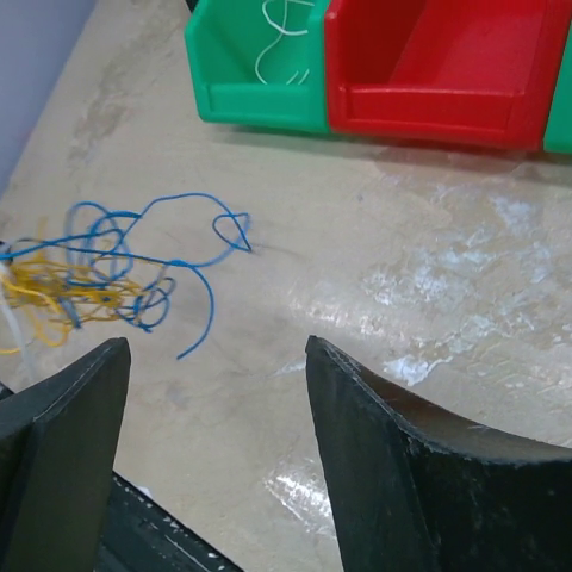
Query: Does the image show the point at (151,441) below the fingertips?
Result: Yes.
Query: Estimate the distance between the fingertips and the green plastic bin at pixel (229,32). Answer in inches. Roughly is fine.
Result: Close to 12 inches.
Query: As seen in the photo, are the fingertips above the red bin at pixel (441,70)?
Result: No.
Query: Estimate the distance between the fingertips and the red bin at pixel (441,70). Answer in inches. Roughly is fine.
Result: Close to 10 inches.
